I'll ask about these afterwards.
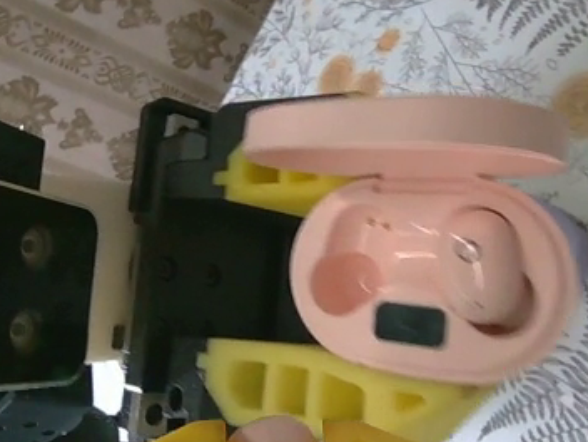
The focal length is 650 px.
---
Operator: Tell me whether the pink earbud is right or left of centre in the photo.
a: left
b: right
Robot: b
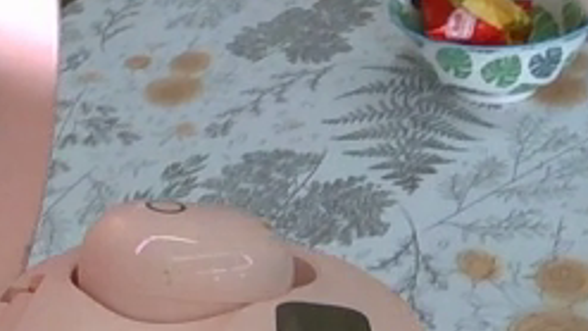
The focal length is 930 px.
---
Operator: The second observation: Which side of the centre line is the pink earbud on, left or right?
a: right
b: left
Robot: b
